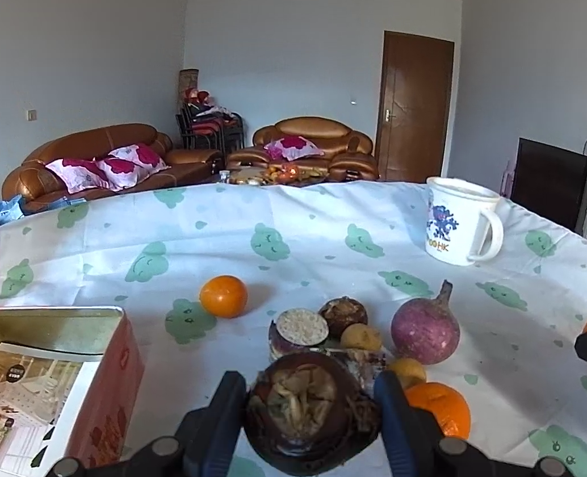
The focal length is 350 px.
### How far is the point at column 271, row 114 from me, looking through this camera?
426.1 cm

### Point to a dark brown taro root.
column 311, row 423

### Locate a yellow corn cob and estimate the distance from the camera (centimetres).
No yellow corn cob visible

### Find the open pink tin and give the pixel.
column 115, row 398

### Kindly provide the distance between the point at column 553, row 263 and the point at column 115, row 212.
56.9 cm

